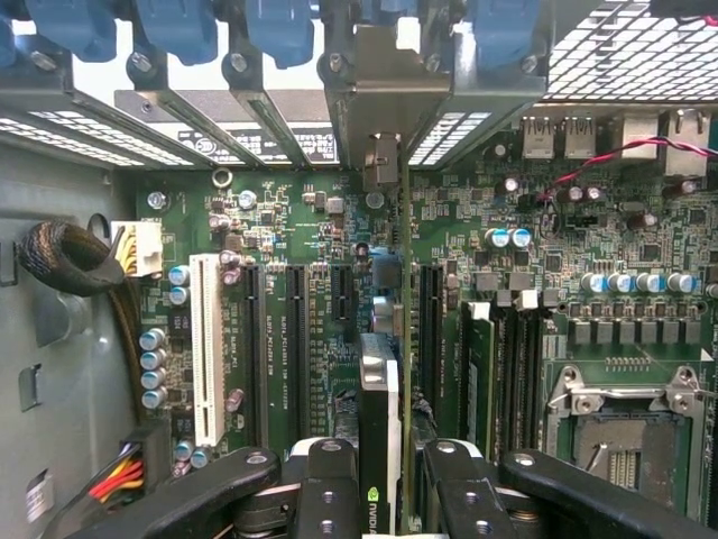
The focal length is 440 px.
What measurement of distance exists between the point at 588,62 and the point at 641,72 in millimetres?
22

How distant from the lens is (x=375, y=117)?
11.2 centimetres

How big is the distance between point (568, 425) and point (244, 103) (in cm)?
20.1

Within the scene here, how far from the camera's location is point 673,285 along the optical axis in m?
0.203

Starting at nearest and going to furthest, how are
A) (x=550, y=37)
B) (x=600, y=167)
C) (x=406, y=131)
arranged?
1. (x=550, y=37)
2. (x=406, y=131)
3. (x=600, y=167)

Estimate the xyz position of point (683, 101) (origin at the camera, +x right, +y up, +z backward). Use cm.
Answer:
(12.3, 6.5, -16.5)

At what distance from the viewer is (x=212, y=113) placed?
0.115 m

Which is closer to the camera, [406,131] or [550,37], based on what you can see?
[550,37]

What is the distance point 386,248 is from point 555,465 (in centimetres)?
12.3

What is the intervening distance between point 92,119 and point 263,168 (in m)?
0.090

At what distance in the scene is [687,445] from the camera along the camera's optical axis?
212mm

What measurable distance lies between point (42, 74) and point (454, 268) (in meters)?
0.164

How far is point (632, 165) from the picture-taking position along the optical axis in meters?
0.184

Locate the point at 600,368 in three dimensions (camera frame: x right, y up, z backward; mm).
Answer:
(116, -45, -209)

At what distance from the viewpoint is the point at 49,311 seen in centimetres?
15.6

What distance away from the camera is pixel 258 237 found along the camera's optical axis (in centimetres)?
20.4

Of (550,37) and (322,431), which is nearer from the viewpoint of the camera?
(550,37)

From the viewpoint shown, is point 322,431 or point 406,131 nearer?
point 406,131

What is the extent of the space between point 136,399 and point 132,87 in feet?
0.513

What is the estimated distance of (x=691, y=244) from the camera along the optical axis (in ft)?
0.672

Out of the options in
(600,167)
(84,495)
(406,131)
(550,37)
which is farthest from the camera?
(600,167)

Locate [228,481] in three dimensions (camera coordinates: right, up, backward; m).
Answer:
(-0.026, -0.042, -0.089)

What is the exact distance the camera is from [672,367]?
0.687ft
